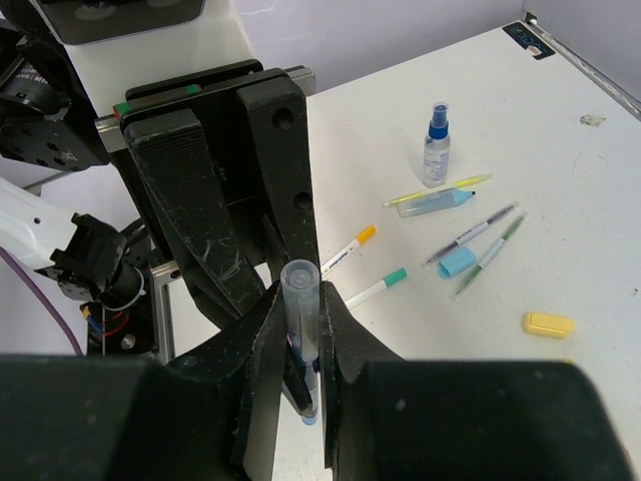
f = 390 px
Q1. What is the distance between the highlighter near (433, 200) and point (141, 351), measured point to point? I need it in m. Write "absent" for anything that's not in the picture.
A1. Approximately 0.426 meters

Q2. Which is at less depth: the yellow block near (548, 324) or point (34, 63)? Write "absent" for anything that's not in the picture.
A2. Point (34, 63)

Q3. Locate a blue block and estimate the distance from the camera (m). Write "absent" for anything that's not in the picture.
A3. (458, 263), 0.471 meters

